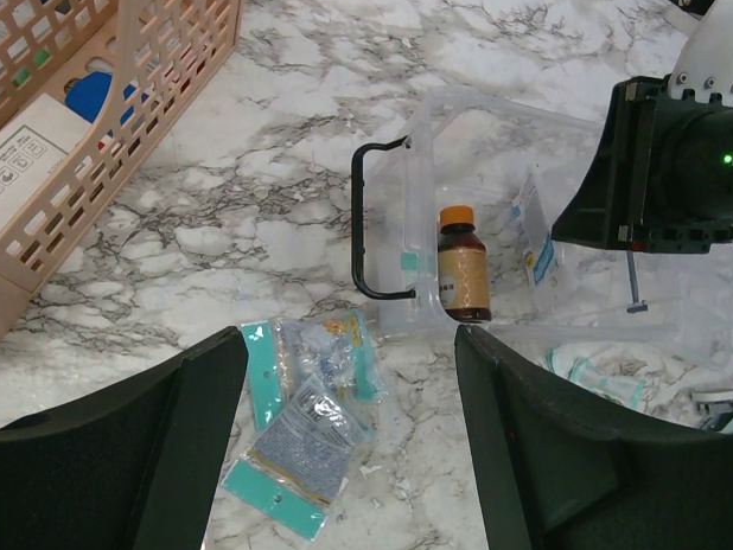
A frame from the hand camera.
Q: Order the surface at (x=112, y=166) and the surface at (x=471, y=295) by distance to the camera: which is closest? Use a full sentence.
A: The surface at (x=112, y=166) and the surface at (x=471, y=295) differ in depth, and the closer of them is the surface at (x=112, y=166).
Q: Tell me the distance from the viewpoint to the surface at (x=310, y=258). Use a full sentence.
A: Relative to the camera, the surface at (x=310, y=258) sits at a depth of 37.5 centimeters.
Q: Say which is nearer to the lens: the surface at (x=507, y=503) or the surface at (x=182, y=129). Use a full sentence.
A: Of the surface at (x=182, y=129) and the surface at (x=507, y=503), the one nearer the lens is the surface at (x=507, y=503).
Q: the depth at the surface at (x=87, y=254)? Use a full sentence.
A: Relative to the camera, the surface at (x=87, y=254) sits at a depth of 32.0 centimeters.
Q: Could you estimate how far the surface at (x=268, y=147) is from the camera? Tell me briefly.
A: The surface at (x=268, y=147) sits 38.3 centimeters from the camera.
